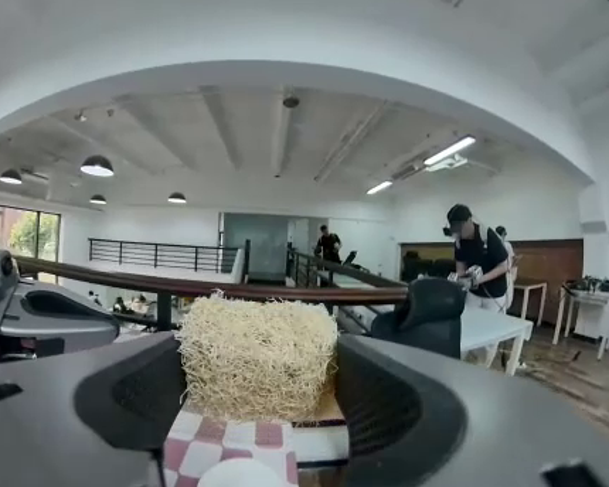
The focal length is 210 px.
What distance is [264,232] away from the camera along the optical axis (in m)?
6.80

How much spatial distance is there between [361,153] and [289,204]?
8.919 feet

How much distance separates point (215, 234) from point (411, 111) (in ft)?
19.43

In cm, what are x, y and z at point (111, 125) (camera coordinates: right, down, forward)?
(-383.1, -243.0, 289.2)

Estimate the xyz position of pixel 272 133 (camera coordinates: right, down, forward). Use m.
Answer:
(-0.630, -2.366, 4.244)

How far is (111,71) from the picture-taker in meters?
0.72

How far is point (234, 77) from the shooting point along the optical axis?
0.99 metres

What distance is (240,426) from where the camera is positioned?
0.42 metres

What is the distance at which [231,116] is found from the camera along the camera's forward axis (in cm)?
354.1

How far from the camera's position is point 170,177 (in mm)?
5816

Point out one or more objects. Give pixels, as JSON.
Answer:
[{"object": "scrubber", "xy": [257, 357]}]

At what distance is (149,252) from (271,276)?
4.17 meters

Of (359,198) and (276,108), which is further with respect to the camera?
(359,198)

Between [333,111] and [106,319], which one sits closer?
[106,319]

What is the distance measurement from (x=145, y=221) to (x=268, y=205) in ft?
13.72

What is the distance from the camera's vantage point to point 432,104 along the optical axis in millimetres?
1197

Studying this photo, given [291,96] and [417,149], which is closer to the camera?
[291,96]

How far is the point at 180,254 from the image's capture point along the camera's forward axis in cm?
616.6
